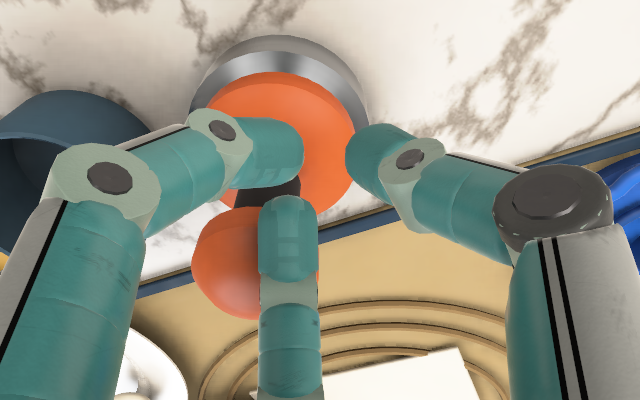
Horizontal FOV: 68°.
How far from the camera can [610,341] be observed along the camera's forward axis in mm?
57

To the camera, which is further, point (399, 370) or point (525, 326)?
point (399, 370)

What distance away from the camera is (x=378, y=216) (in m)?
0.279

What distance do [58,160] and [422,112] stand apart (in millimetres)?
199

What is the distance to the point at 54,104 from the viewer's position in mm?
223

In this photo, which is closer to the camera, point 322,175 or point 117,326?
point 117,326

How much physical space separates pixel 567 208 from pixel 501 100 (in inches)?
7.21

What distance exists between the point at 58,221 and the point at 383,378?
1.164 feet

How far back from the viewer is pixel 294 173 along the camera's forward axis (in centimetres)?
12.6

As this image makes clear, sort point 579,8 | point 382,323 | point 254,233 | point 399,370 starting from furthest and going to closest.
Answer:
point 399,370 → point 382,323 → point 579,8 → point 254,233

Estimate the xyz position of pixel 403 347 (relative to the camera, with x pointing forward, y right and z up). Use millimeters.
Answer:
(363, 64, -114)

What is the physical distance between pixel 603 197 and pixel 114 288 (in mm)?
74

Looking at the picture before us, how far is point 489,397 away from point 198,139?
0.396 meters

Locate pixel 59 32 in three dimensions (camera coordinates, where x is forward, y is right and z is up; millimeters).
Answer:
(224, -124, 80)

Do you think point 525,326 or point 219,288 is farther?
point 219,288

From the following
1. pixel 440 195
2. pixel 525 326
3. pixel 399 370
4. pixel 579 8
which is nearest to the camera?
pixel 525 326

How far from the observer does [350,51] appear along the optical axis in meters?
0.226

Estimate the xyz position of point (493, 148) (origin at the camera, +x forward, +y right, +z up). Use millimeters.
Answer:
(258, 95, 28)

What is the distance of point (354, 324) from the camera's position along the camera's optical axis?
1.141 feet

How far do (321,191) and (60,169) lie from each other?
0.501 feet

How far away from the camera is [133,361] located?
0.363 metres

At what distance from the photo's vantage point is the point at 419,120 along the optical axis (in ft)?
0.814

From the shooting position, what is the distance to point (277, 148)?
0.385 ft
